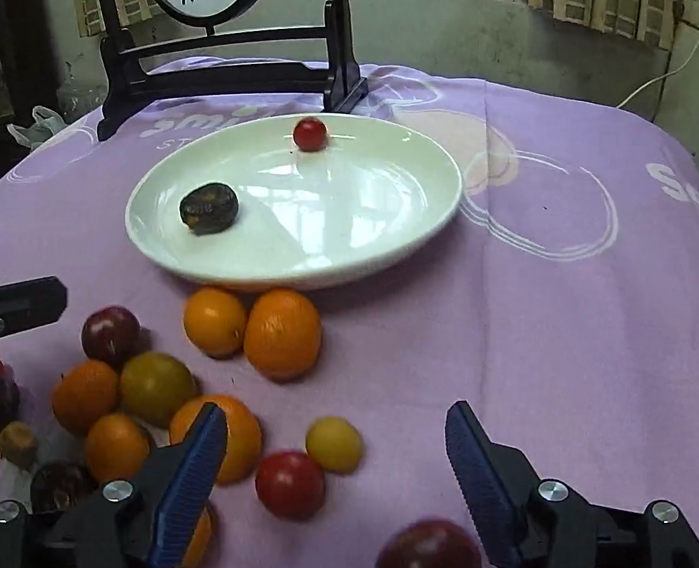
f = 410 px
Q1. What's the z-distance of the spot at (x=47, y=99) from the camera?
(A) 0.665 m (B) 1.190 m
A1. (B)

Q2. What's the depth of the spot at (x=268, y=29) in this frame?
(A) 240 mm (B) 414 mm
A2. (B)

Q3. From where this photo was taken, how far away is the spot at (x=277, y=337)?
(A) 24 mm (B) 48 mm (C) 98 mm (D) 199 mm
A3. (D)

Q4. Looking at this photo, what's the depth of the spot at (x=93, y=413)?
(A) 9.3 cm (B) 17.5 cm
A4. (B)

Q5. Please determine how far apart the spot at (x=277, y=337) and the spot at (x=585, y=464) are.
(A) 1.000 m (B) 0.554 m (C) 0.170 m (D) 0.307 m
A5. (C)

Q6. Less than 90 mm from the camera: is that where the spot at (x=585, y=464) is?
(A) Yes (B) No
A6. (B)

